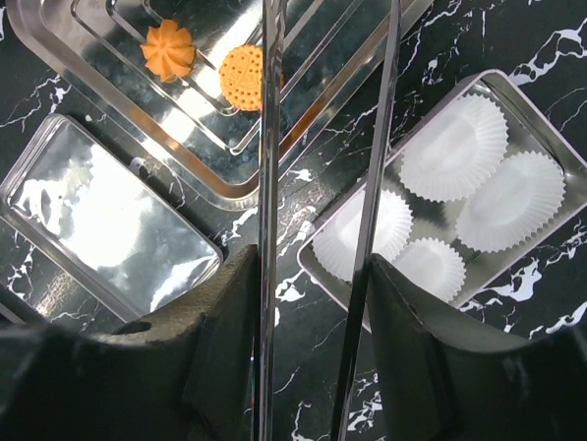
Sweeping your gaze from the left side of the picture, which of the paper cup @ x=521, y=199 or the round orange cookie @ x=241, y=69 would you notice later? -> the paper cup
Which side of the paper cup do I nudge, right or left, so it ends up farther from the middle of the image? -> left
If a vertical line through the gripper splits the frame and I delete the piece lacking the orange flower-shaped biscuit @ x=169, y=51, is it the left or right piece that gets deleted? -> right
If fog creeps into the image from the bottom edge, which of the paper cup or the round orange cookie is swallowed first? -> the paper cup
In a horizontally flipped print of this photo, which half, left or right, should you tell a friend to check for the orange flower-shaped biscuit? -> right
